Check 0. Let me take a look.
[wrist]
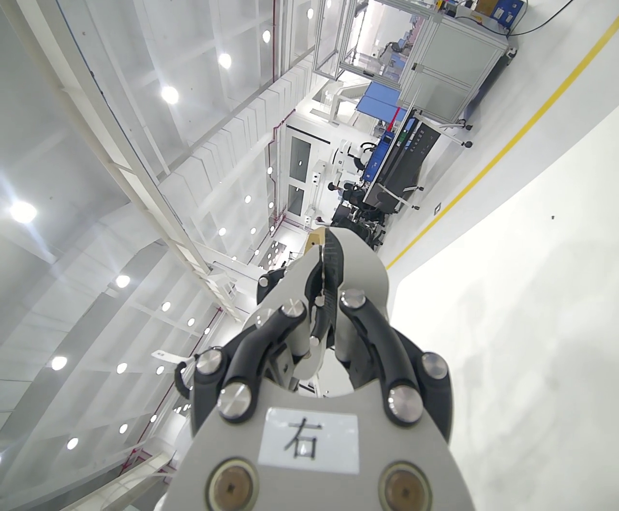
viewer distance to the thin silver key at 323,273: 13.5 centimeters.
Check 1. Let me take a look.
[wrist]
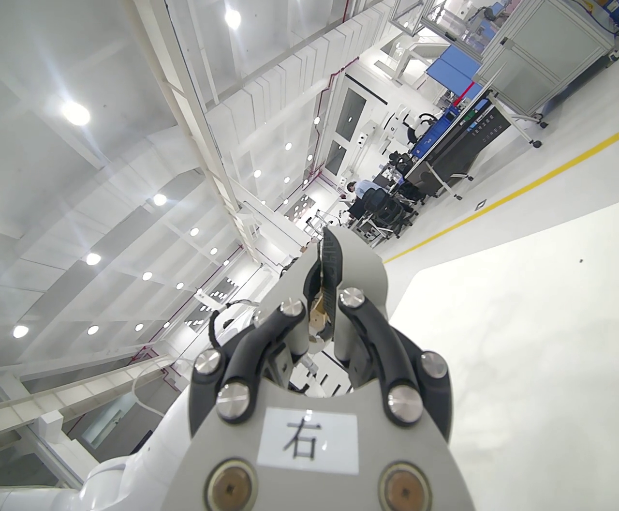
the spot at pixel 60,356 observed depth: 429.0 centimeters.
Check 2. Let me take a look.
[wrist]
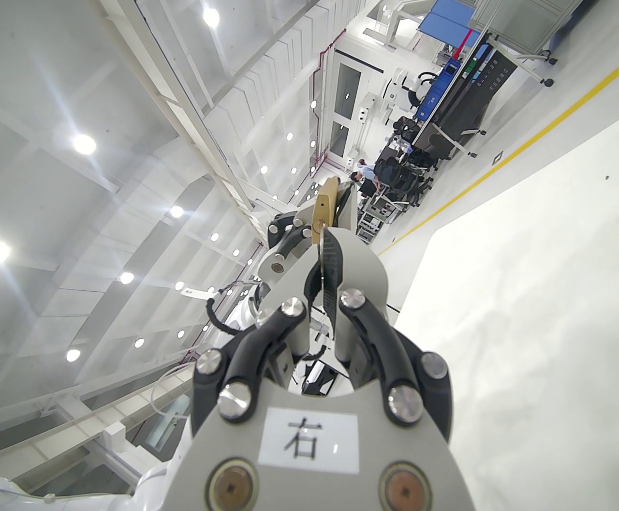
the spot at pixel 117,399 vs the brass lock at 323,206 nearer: The brass lock at 323,206.
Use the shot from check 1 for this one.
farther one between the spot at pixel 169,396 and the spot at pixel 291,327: The spot at pixel 169,396.
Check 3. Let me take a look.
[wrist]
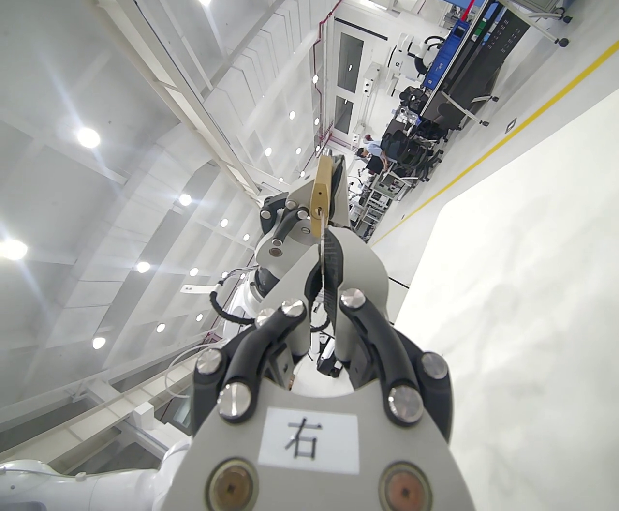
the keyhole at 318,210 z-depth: 19.4 centimeters.
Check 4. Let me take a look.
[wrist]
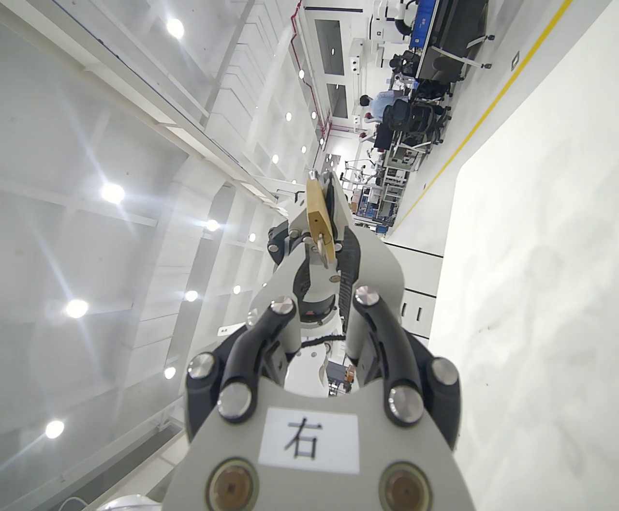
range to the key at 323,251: 17.4 centimeters.
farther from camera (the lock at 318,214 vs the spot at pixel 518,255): The spot at pixel 518,255.
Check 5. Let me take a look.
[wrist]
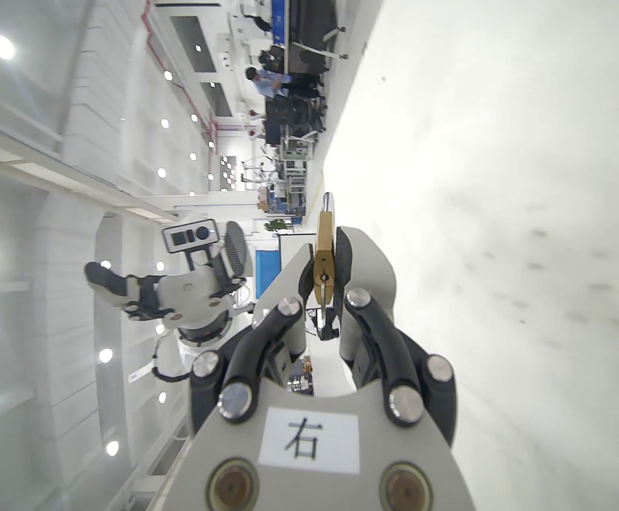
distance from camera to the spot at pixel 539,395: 14.1 centimeters.
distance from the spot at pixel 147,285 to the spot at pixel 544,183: 37.1 centimeters.
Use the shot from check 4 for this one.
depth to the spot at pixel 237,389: 7.2 centimeters.
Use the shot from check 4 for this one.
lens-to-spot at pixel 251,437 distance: 6.3 centimeters.
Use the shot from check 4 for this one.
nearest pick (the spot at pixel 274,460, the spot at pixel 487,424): The spot at pixel 274,460.
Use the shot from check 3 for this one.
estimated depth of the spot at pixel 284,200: 29.0 centimeters.
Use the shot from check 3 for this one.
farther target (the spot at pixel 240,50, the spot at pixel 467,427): The spot at pixel 240,50.
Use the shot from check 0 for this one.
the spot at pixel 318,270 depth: 13.1 centimeters.
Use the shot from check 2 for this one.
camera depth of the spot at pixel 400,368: 7.2 centimeters.
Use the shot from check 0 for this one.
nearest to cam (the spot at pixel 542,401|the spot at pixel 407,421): The spot at pixel 407,421.
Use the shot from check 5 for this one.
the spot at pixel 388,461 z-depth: 5.6 centimeters.
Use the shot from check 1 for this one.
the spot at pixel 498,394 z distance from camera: 25.6 centimeters.
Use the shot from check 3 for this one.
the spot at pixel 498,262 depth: 32.6 centimeters.
